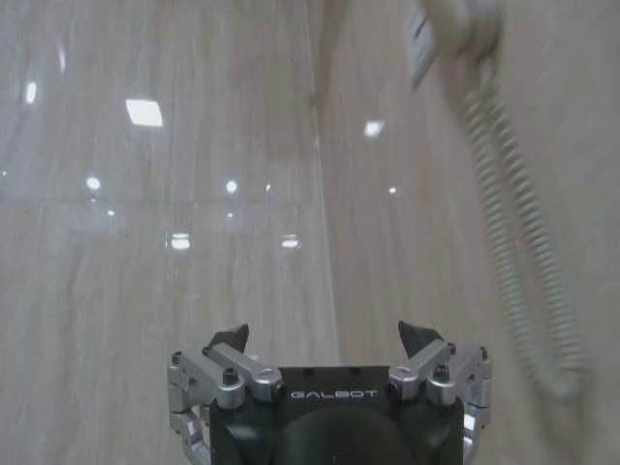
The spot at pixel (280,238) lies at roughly 80.2 centimeters from the camera.
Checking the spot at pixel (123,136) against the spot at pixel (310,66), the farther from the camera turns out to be the spot at pixel (310,66).
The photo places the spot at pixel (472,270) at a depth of 30.6 centimeters.
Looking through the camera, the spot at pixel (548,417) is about 22.9 centimeters away.
